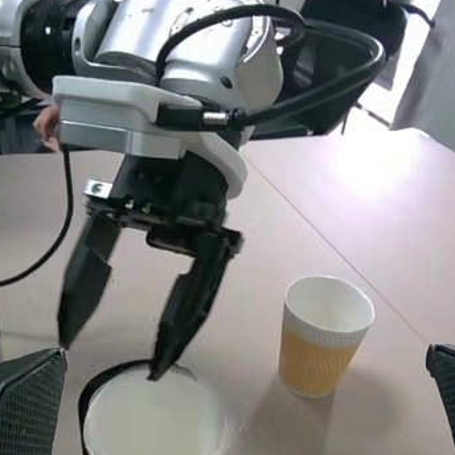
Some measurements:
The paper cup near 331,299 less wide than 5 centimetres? No.
